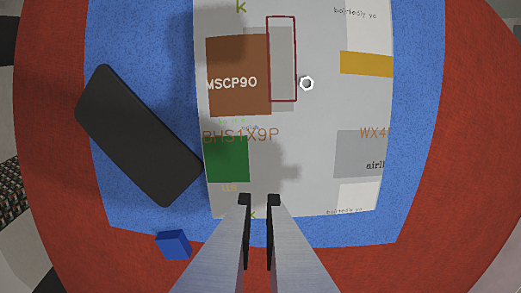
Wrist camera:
With depth held fixed, what translation aligns the gripper with the phone?
(A) 118 millimetres left, 16 millimetres up (B) 118 millimetres right, 16 millimetres up
Answer: (A)
With depth held fixed, what translation aligns the gripper with the block?
(A) 96 millimetres left, 105 millimetres down (B) 96 millimetres right, 105 millimetres up (C) 96 millimetres right, 105 millimetres down (D) 96 millimetres left, 105 millimetres up
Answer: (A)
With depth held fixed, what translation aligns the gripper with the nut?
(A) 36 millimetres right, 63 millimetres up (B) 36 millimetres left, 63 millimetres up (C) 36 millimetres left, 63 millimetres down (D) 36 millimetres right, 63 millimetres down
Answer: (A)
With depth held fixed, what translation aligns the gripper with the book?
(A) 18 millimetres right, 34 millimetres down (B) 18 millimetres right, 34 millimetres up
Answer: (B)
With depth held fixed, what translation aligns the gripper with the surface at column 406, row 130?
(A) 150 millimetres left, 22 millimetres up (B) 150 millimetres right, 22 millimetres up (C) 150 millimetres right, 22 millimetres down (D) 150 millimetres left, 22 millimetres down
Answer: (B)
With depth held fixed, what translation aligns the gripper with the surface at column 145, row 117?
(A) 105 millimetres left, 35 millimetres down (B) 105 millimetres left, 35 millimetres up (C) 105 millimetres right, 35 millimetres up (D) 105 millimetres right, 35 millimetres down
Answer: (B)
